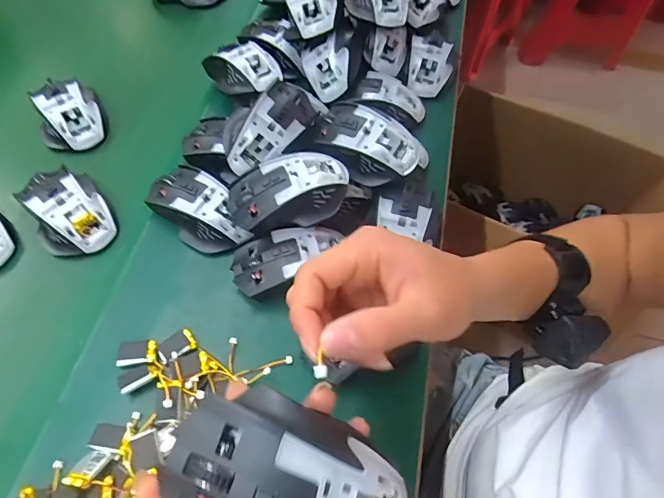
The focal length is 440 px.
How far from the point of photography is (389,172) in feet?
1.45

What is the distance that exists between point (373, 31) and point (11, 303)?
1.600 feet

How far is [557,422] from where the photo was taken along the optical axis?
1.205 ft

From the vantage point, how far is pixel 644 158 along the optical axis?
118.3cm

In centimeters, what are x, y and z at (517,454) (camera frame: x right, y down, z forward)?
(15.8, 17.5, 38.6)

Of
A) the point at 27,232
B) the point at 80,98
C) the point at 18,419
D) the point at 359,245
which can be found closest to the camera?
the point at 359,245

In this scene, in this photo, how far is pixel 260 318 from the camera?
0.41 metres

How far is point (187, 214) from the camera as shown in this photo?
1.377 ft

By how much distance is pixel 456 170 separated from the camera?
1.29 m

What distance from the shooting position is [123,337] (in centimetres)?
40.9

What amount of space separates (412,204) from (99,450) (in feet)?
1.14

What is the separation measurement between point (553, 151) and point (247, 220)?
1081 millimetres

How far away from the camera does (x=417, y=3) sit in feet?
1.96

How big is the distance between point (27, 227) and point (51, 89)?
17.2 cm

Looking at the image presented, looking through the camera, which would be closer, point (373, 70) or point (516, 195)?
point (373, 70)

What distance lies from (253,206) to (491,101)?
95.2 centimetres

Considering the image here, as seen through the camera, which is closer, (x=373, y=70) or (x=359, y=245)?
(x=359, y=245)

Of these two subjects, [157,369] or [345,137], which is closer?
[157,369]

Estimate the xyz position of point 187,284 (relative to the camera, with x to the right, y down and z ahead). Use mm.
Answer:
(-142, 34, 429)

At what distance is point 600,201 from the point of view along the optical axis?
1.31 meters

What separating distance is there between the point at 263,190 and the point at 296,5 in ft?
0.87

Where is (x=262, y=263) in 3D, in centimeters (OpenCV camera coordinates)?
(-6.4, 1.3, 40.4)

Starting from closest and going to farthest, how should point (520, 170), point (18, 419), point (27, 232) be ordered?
1. point (18, 419)
2. point (27, 232)
3. point (520, 170)
